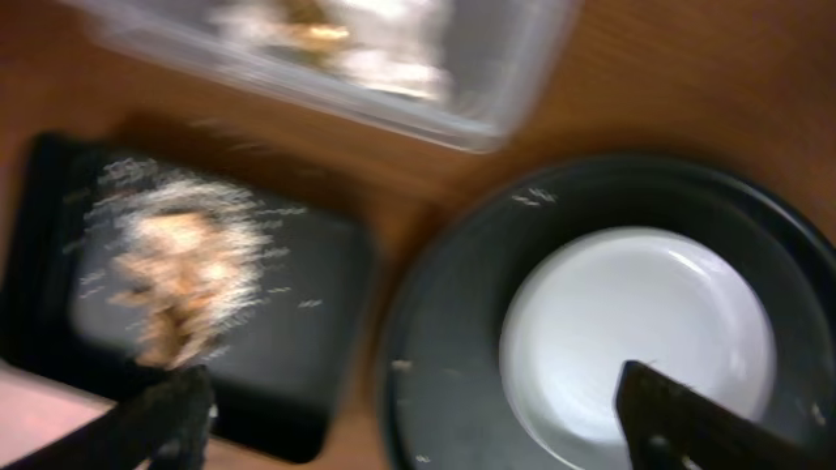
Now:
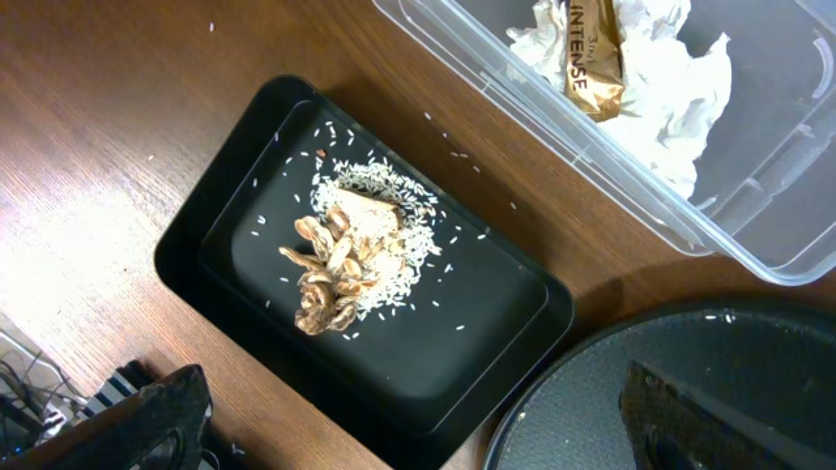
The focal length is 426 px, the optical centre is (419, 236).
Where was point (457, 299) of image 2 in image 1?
[303, 278]
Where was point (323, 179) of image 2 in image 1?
[125, 219]
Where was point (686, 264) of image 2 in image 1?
[483, 159]
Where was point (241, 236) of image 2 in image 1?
[77, 304]
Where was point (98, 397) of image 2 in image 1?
out of view
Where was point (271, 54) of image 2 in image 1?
[35, 124]
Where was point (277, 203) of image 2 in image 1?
[94, 259]
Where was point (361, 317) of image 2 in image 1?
[221, 331]
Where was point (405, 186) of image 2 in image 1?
[205, 193]
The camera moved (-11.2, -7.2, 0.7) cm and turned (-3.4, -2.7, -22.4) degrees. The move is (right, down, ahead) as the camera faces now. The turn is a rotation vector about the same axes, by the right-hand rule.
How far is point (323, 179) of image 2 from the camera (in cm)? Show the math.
Match in image 1: (125, 219)
Lens distortion: small
Corrected for the turn = (125, 219) rotated by (3.4, 2.7, 22.4) degrees = (183, 90)
Disparity in x = 183 - 323 = -140 px
Pixels from centre = 183 - 419 = -236 px
Depth = (focal length * move right - pixels from centre * move ahead) / disparity = (426 * (-11.2) - (-236) * 0.7) / (-140) = (-4771.2 - (-165.2)) / (-140) = -4606 / (-140) = 32.9 cm
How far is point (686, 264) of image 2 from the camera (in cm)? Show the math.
Match in image 1: (483, 159)
Lens distortion: small
Corrected for the turn = (483, 159) rotated by (3.4, 2.7, 22.4) degrees = (534, 167)
Disparity in x = 534 - 686 = -152 px
Pixels from centre = 534 - 419 = 115 px
Depth = (focal length * move right - pixels from centre * move ahead) / disparity = (426 * (-11.2) - 115 * 0.7) / (-152) = (-4771.2 - 80.5) / (-152) = -4851.7 / (-152) = 31.9 cm
